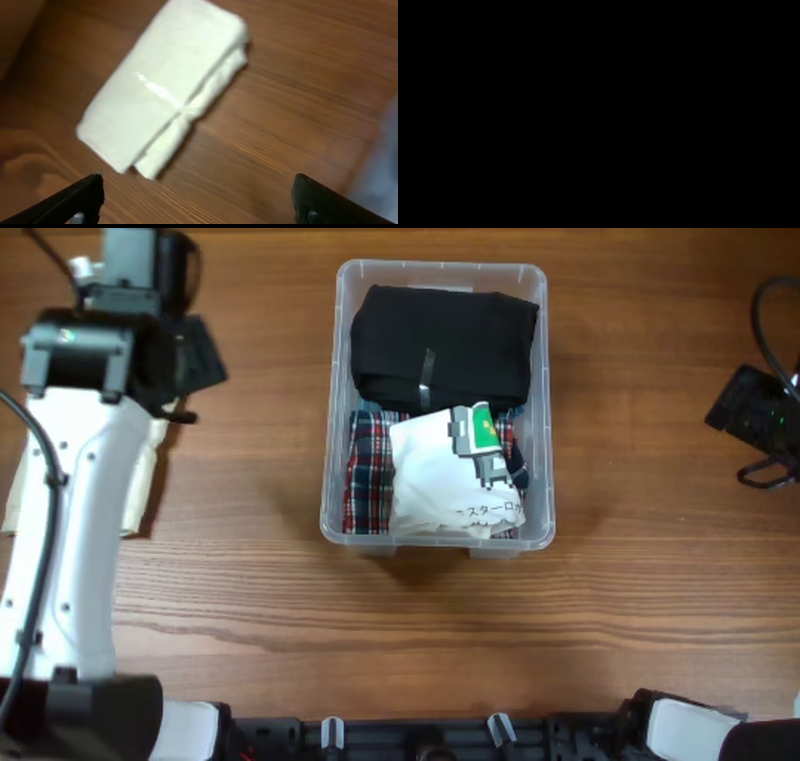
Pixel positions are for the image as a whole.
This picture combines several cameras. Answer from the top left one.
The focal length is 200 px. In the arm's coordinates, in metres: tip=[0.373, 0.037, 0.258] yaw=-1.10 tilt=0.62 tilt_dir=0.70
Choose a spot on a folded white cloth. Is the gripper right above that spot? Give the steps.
Folded white cloth: at (165, 88)
Going straight down, the gripper lands at: (222, 153)
Error right in the image ≈ -0.096 m
Error up in the image ≈ 0.112 m
Image right, in the arm's axes = (cos(yaw), sin(yaw)) = (cos(-1.10), sin(-1.10)) = (0.454, -0.891)
Image up, in the arm's axes = (-sin(yaw), cos(yaw)) = (0.891, 0.454)
Move = error right × image right + error up × image up = -0.096 × (0.454, -0.891) + 0.112 × (0.891, 0.454) = (0.056, 0.136) m
Target = tip + move = (0.373, 0.037) + (0.056, 0.136) = (0.429, 0.173) m
Distance to move = √(0.056² + 0.136²) = 0.147 m
Lined up (within 0.02 m)? 0.147 ≥ 0.02, so no
